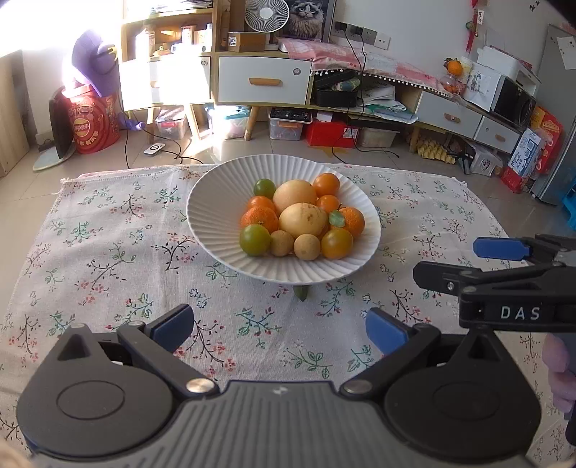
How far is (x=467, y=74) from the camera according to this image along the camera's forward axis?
103.7cm

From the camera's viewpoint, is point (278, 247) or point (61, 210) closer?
point (278, 247)

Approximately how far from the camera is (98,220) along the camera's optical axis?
11.40 inches

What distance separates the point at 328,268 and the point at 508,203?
168.2 centimetres

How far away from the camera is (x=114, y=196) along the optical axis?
0.323m

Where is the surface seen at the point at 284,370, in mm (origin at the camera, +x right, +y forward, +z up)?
(4, 207, -104)

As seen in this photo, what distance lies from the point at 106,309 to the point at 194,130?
1040 mm

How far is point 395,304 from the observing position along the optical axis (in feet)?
0.840

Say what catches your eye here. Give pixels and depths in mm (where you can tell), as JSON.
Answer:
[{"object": "white ribbed plate", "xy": [212, 216], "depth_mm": 276}, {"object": "floral cloth", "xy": [107, 252], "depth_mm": 259}, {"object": "small green leaf", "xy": [301, 291]}]

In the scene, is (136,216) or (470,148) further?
(470,148)

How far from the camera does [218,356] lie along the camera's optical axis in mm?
209

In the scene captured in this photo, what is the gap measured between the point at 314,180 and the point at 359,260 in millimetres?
145

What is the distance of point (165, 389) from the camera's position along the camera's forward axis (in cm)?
5.6

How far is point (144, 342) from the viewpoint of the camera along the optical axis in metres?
0.079

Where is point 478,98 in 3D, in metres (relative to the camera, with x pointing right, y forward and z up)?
(1.148, 1.045, 0.849)

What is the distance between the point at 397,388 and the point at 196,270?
24.0 centimetres

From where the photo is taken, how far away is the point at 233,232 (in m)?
0.277
